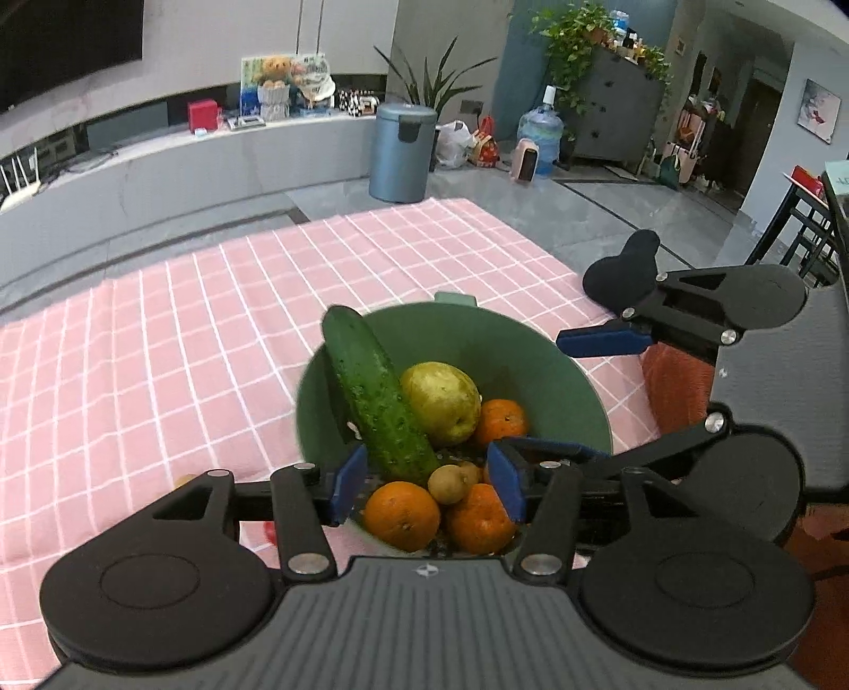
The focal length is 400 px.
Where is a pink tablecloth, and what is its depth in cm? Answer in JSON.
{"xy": [186, 344], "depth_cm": 33.2}
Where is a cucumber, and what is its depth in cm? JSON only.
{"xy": [377, 397], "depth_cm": 23.0}
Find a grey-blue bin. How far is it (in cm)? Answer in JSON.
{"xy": [401, 153], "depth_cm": 140.0}
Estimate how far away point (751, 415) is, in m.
0.095
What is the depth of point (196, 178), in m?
1.263
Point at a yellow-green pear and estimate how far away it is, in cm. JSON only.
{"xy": [443, 400], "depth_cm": 25.6}
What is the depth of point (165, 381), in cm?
29.6
